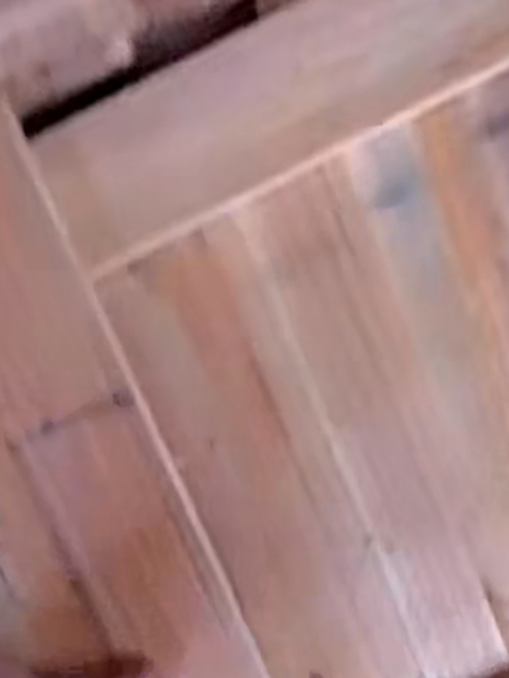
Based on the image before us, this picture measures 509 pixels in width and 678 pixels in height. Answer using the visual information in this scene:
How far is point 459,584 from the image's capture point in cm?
51.7

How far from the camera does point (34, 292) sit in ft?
1.701

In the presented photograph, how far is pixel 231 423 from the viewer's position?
0.530 m

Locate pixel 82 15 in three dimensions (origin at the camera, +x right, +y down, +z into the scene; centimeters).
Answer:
(-8.1, -15.2, 50.0)

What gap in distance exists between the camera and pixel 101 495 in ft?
1.651

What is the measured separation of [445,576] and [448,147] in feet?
0.797

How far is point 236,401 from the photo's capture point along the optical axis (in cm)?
53.1

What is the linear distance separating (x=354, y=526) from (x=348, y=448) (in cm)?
4.7

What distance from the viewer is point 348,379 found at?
529mm

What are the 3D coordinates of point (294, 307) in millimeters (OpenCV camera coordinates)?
(24, -16, 534)

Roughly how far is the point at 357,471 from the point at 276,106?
0.673 ft

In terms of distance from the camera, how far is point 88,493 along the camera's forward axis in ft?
1.655

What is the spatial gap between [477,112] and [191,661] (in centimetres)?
34.1

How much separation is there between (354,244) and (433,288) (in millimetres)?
51

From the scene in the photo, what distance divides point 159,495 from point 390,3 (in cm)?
28.8

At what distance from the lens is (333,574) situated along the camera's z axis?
52.8 centimetres

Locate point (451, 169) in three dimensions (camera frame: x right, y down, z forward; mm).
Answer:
(110, -91, 522)

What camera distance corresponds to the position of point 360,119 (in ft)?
1.716
